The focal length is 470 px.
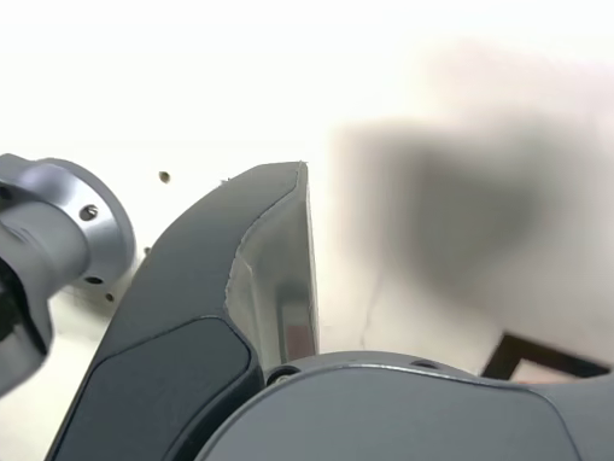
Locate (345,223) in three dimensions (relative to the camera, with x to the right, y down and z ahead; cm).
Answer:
(2.3, -0.4, 28.4)

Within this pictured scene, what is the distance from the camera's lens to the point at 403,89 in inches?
9.28

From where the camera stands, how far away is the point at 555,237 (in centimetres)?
25.0

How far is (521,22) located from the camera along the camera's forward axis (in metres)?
0.21

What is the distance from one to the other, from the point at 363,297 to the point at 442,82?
142 millimetres

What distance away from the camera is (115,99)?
0.29 metres

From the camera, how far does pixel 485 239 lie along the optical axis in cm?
26.2

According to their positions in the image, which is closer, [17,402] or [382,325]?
[382,325]

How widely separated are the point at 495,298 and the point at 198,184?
0.20 meters

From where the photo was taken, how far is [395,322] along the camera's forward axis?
309 millimetres

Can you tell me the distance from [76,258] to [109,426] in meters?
0.28

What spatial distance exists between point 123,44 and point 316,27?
118mm

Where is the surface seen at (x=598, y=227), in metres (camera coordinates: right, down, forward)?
(0.150, -0.002, 0.241)

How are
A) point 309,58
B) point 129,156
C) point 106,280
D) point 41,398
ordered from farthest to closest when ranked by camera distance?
point 41,398
point 106,280
point 129,156
point 309,58

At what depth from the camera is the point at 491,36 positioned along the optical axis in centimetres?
21.3

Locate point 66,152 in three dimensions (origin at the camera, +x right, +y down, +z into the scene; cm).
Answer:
(-16.7, -5.4, 32.2)

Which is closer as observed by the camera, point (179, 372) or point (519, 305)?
point (179, 372)

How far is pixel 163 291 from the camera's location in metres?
0.08

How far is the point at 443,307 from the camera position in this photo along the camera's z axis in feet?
0.96

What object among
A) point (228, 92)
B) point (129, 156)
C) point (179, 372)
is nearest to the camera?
point (179, 372)

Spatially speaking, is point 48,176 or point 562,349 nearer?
point 562,349

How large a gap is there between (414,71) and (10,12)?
248 millimetres

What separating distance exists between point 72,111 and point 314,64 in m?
0.17
